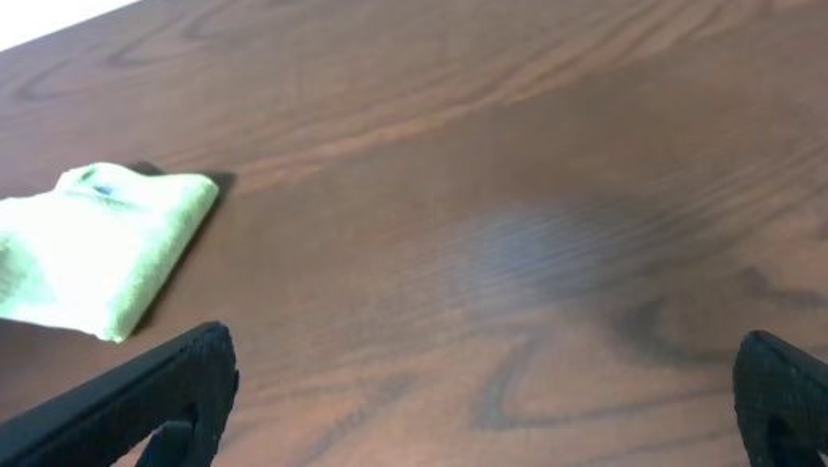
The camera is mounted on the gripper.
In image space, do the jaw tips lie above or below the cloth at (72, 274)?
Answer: The jaw tips appear below the cloth at (72, 274) in the picture.
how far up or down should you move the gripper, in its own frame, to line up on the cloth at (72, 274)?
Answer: Move 140 mm down.
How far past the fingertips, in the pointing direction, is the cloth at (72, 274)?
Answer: 224 mm more.
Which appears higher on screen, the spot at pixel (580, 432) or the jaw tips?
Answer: The jaw tips are higher in the picture.
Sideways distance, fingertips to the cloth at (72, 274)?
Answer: My estimate is 287 mm left.
